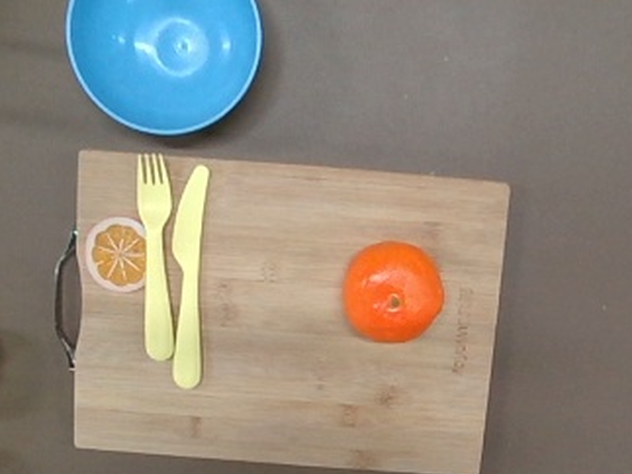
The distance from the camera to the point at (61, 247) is 61.1 centimeters.
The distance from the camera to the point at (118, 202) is 59.1 centimeters.
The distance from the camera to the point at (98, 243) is 59.4 centimeters.
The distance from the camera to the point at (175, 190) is 58.8 centimeters.
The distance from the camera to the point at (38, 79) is 60.1 centimeters.
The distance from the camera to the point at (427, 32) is 58.3 centimeters.
